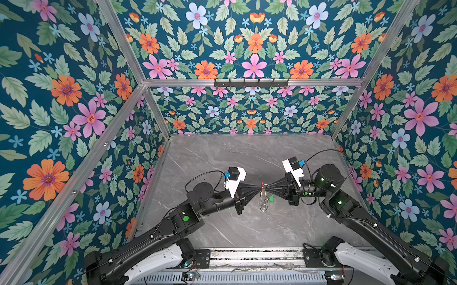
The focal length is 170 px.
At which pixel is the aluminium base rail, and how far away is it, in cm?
(281, 258), 77.1 cm
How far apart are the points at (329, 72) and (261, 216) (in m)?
0.832
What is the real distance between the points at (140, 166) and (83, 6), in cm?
69.6
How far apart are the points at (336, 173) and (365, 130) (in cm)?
63.9
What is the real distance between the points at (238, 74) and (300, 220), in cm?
81.9
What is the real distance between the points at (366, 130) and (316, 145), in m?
0.294
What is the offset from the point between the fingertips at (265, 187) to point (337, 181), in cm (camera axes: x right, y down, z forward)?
18.9, -4.0, -9.9
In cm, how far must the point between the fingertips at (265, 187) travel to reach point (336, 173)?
21.9
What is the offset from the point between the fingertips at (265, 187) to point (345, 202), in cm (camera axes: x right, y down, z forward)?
23.0, 3.0, -6.4
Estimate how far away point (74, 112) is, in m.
0.595
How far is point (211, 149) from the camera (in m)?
1.148
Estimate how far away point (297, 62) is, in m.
0.879
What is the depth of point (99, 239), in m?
0.696
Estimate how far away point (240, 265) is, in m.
0.741
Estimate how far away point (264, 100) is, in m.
1.061
